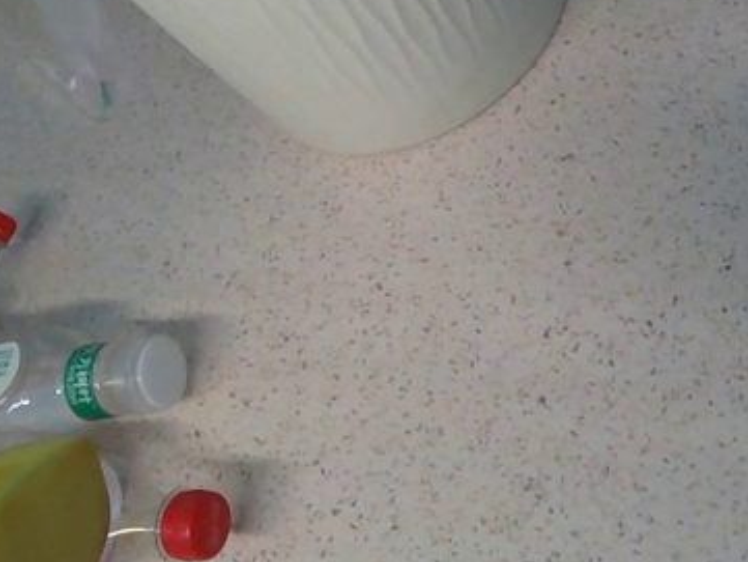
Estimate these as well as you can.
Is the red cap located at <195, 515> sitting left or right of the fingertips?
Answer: left
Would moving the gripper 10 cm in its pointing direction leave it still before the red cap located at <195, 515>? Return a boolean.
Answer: true
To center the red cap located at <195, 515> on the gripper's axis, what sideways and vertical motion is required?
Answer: left 11.7 cm and down 21.9 cm
